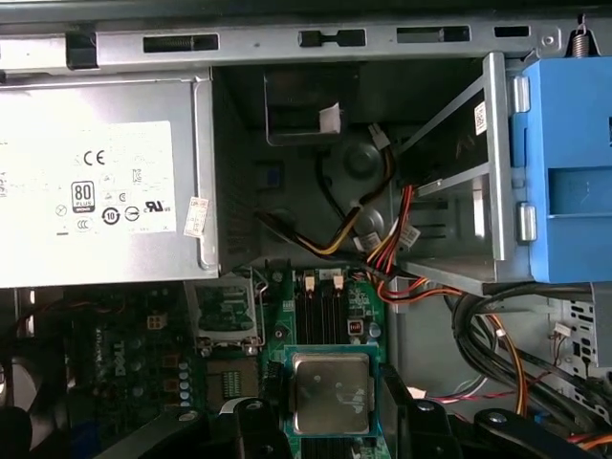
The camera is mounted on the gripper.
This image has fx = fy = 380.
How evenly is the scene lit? The lighting is uneven, with the white label on the left looking bright while the lower left and the inside of the case are dark.
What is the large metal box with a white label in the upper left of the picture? It is a computer power supply unit.
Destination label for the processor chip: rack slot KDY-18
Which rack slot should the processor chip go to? Rack slot KDY-18
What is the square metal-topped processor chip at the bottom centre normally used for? It carries out a computer's instructions and calculations.
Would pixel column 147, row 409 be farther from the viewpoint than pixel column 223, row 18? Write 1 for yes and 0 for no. 1
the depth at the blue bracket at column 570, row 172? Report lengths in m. 0.138
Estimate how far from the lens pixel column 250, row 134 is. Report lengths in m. 0.293
